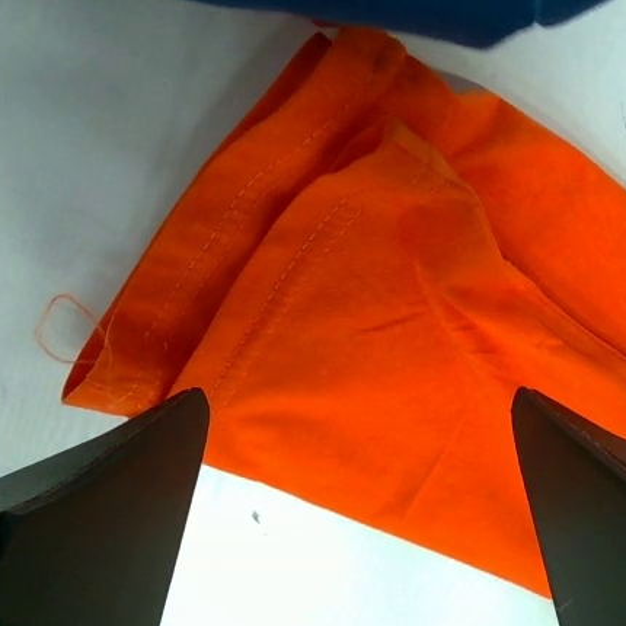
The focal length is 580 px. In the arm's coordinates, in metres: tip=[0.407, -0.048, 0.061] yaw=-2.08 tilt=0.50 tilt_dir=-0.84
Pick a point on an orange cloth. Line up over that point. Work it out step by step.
Orange cloth: pixel (392, 254)
Going straight down, the gripper lands at: (323, 328)
Offset right in the picture: about 0.023 m
Offset up in the picture: about 0.024 m
Picture right, in the arm's axes = (cos(yaw), sin(yaw)) = (cos(-2.08), sin(-2.08)) = (-0.487, -0.873)
Picture up, in the arm's axes = (-sin(yaw), cos(yaw)) = (0.873, -0.487)
Move = offset right * picture right + offset up * picture up = 0.023 * (-0.487, -0.873) + 0.024 * (0.873, -0.487) = (0.010, -0.032) m
Target = tip + move = (0.407, -0.048) + (0.010, -0.032) = (0.417, -0.080) m
Length of the move = sqrt(0.010^2 + (-0.032)^2) = 0.034 m
Already lined up (within 0.02 m)? 0.034 >= 0.02, so no
